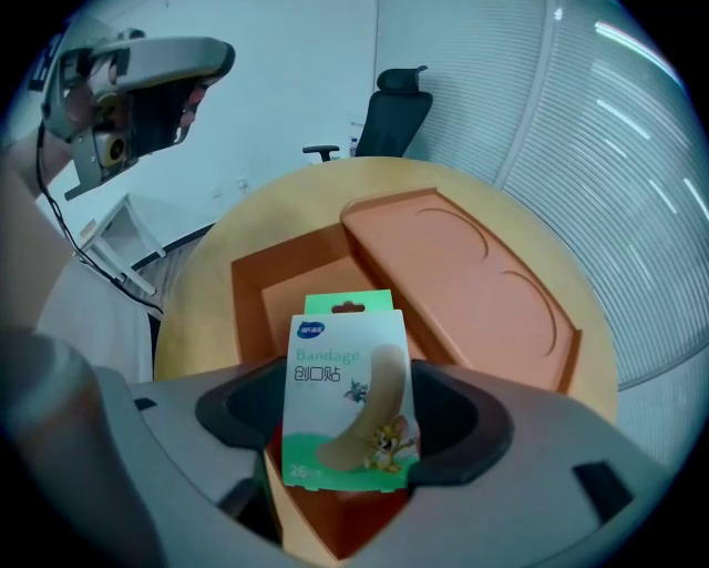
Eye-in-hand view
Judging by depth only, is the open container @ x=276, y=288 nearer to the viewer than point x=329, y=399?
No.
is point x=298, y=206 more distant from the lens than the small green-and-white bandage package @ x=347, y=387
Yes.
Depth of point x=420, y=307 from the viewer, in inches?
Approx. 4.5in.
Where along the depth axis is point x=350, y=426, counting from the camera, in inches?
Approx. 2.4in.
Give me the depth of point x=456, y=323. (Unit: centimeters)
Approx. 10.8cm.
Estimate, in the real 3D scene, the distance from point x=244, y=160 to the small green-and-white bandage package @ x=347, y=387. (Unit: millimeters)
Approx. 1725mm.
